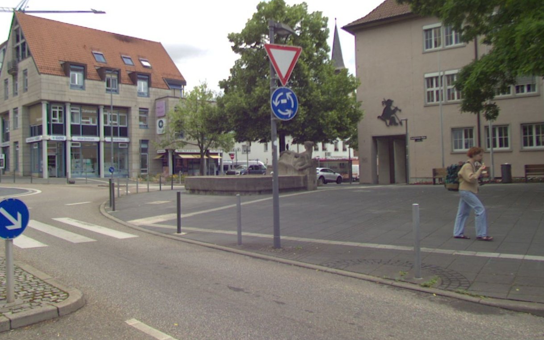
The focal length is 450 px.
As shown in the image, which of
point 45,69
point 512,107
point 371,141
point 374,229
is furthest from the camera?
point 45,69

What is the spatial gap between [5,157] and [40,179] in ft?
31.8

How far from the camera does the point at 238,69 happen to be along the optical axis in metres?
30.0

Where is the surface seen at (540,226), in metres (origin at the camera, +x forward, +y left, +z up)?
(9.93, -5.40, -1.10)

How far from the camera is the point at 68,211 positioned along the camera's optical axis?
15.4 metres

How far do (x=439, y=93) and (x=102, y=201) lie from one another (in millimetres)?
23134

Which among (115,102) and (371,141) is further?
(115,102)

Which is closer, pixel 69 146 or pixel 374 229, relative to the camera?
pixel 374 229

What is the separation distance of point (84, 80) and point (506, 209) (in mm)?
38583

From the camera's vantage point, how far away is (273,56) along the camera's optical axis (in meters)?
7.99

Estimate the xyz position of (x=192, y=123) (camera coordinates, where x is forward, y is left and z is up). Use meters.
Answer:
(41.52, 7.57, 4.21)

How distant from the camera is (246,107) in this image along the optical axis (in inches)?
1044

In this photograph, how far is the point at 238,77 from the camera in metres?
28.8

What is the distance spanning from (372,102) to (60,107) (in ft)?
91.4

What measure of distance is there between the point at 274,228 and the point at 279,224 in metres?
0.53

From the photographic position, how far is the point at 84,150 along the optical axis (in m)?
41.8

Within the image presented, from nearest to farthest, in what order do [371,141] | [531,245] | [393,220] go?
[531,245] → [393,220] → [371,141]

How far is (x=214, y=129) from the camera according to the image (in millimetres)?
30182

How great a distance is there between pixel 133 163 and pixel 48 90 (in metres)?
11.1

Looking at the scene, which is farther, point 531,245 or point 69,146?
point 69,146

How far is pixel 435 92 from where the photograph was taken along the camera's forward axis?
3177 centimetres

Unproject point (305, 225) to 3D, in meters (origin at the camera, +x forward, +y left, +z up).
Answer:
(10.84, -0.78, -1.28)

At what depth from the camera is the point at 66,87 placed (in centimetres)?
3975
